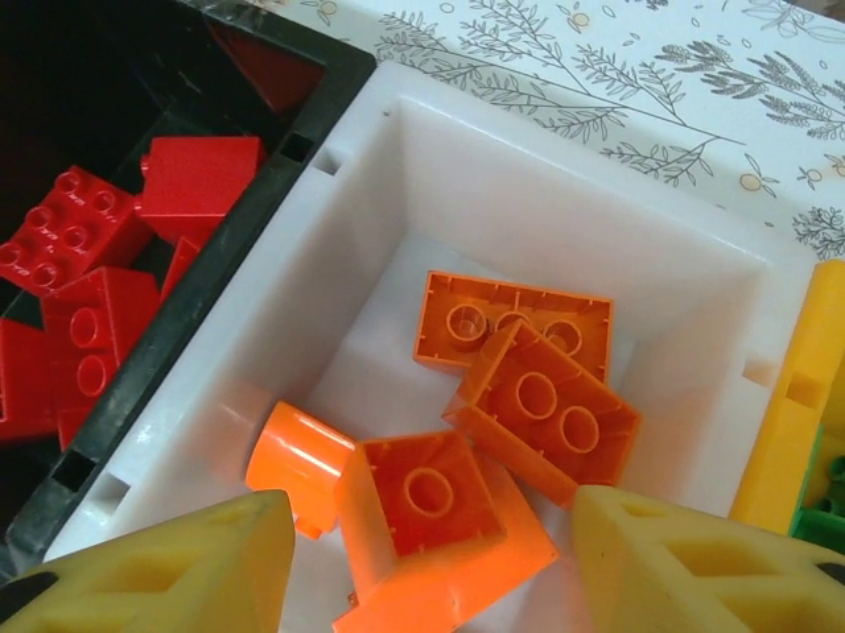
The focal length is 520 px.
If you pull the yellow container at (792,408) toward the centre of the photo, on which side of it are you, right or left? left
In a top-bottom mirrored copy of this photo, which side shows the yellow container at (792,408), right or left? right
